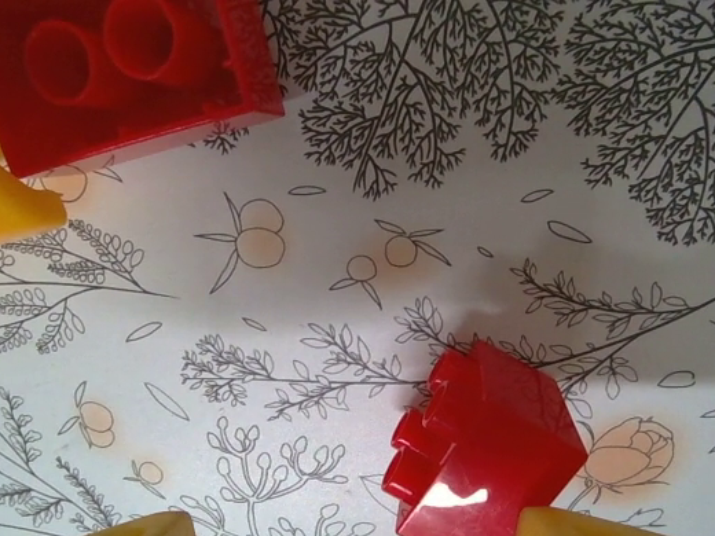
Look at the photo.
**If the robot was trying to centre the larger red brick at x=129, y=70, did its aim overshoot to the left?**
no

**If the camera wanted to lean toward the small red brick at x=486, y=461, which way would it lean, left or right?**
right

**Would pulling the small red brick at x=486, y=461 to the left bring it closer to the centre of the photo?**
yes

**After a quarter turn clockwise of the image, which of the small red brick at x=486, y=461 or the larger red brick at x=129, y=70 lies closer to the right edge?**
the larger red brick

